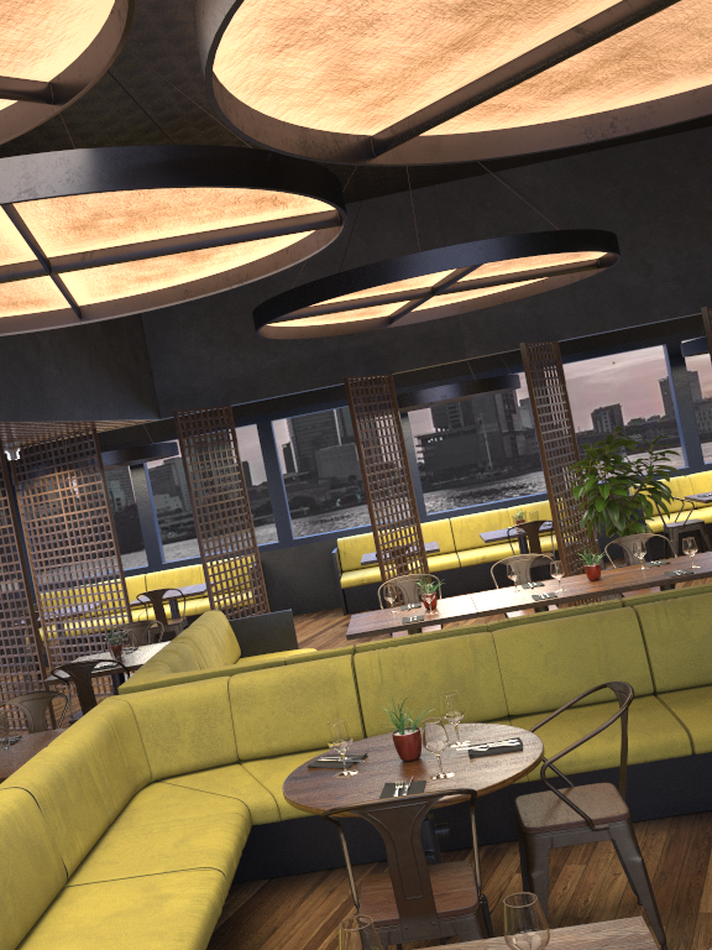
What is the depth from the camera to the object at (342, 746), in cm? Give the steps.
Opposite edges: (339, 719), (346, 776)
Physical size parallel to the image plane ≈ 22.3 cm
Apparent size = √((346 - 339)² + (776 - 719)²) = 57 px
Focal length ≈ 1100 px
Distance = focal length × physical size / apparent size = 1100 × 22.3 / 57 = 430.4 cm
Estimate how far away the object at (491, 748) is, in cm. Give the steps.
Opposite edges: (467, 751), (522, 743)
Physical size parallel to the image plane ≈ 21.4 cm
Apparent size = √((522 - 467)² + (751 - 743)²) = 56 px
Distance = focal length × physical size / apparent size = 1100 × 21.4 / 56 = 420.4 cm
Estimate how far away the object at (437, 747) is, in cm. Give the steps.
Opposite edges: (433, 721), (442, 778)
Physical size parallel to the image plane ≈ 20.9 cm
Apparent size = √((442 - 433)² + (778 - 721)²) = 58 px
Distance = focal length × physical size / apparent size = 1100 × 20.9 / 58 = 396.4 cm
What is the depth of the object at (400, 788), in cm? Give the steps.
Opposite edges: (381, 790), (425, 785)
Physical size parallel to the image plane ≈ 15.7 cm
Apparent size = √((425 - 381)² + (790 - 785)²) = 44 px
Distance = focal length × physical size / apparent size = 1100 × 15.7 / 44 = 392.5 cm
